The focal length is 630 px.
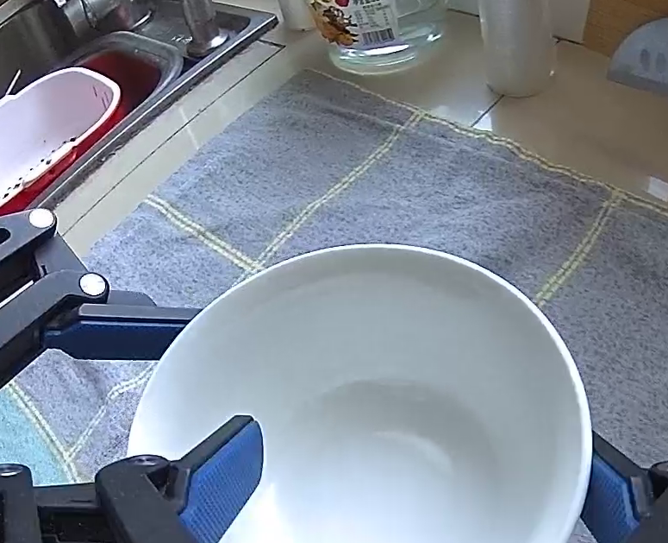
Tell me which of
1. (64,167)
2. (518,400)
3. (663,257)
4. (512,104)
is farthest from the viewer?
(64,167)

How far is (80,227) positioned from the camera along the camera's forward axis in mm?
437

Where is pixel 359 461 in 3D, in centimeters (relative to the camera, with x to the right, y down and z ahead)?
(0.6, 4.6, 15.0)

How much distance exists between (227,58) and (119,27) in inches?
8.38

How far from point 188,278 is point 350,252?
0.241 metres

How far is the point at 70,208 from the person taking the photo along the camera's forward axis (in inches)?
17.94

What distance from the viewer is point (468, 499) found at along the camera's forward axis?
13.5cm

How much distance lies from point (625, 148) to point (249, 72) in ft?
0.994

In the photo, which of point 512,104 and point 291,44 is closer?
point 512,104

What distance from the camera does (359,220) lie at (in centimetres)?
36.6

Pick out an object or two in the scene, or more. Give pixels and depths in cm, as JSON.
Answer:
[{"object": "plain white bowl", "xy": [398, 424], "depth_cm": 15.1}]

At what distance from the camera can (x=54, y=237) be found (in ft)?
0.566

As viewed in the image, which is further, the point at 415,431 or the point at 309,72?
the point at 309,72

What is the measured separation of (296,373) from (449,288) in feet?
0.140

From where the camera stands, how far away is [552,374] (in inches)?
4.87

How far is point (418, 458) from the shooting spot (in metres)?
0.145

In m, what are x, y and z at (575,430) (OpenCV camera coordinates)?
(0.045, 0.030, 0.112)

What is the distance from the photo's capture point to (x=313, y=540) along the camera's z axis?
0.466ft
